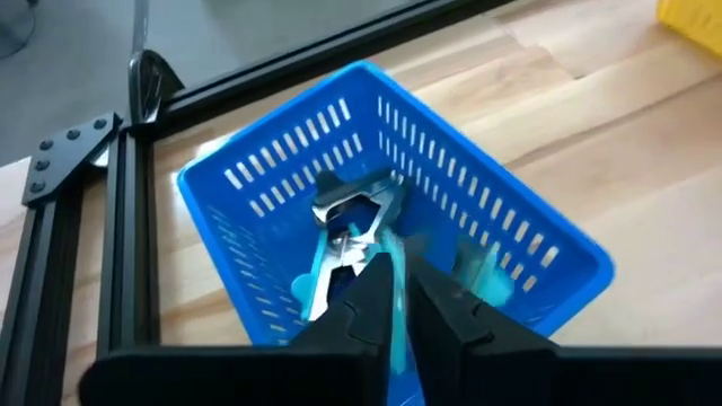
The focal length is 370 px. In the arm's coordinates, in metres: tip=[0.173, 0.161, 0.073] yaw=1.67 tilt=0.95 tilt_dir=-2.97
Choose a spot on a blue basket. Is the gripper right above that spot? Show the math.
Blue basket: at (530, 243)
Going straight down, the gripper lands at: (403, 332)
Offset right in the image ≈ 0.050 m
Offset up in the image ≈ 0.020 m
Image right, in the arm's axes = (cos(yaw), sin(yaw)) = (cos(1.67), sin(1.67)) = (-0.099, 0.995)
Image up, in the arm's axes = (-sin(yaw), cos(yaw)) = (-0.995, -0.099)
Move = offset right × image right + offset up × image up = 0.050 × (-0.099, 0.995) + 0.020 × (-0.995, -0.099) = (-0.025, 0.048) m
Goal = tip + move = (0.173, 0.161) + (-0.025, 0.048) = (0.148, 0.209) m
Length of the move = √((-0.025)² + 0.048²) = 0.054 m
Lined up (within 0.02 m)? 0.054 ≥ 0.02, so no
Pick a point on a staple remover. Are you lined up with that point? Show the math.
Staple remover: at (352, 226)
Going straight down, the gripper lands at: (403, 332)
Offset right in the image ≈ -0.021 m
Offset up in the image ≈ 0.044 m
Image right, in the arm's axes = (cos(yaw), sin(yaw)) = (cos(1.67), sin(1.67)) = (-0.099, 0.995)
Image up, in the arm's axes = (-sin(yaw), cos(yaw)) = (-0.995, -0.099)
Move = offset right × image right + offset up × image up = -0.021 × (-0.099, 0.995) + 0.044 × (-0.995, -0.099) = (-0.042, -0.025) m
Goal = tip + move = (0.173, 0.161) + (-0.042, -0.025) = (0.131, 0.136) m
Length of the move = √((-0.042)² + (-0.025)²) = 0.049 m
Lined up (within 0.02 m)? 0.049 ≥ 0.02, so no
